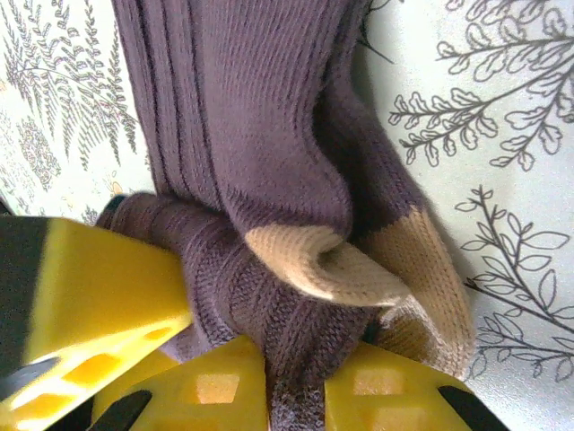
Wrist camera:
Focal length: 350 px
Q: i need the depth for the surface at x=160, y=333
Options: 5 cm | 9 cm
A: 9 cm
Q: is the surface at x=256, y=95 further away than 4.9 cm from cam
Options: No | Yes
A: Yes
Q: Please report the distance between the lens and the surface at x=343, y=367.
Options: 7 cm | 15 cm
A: 7 cm
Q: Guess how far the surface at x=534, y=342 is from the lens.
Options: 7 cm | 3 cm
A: 7 cm
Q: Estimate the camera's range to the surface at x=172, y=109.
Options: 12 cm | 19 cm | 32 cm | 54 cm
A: 12 cm
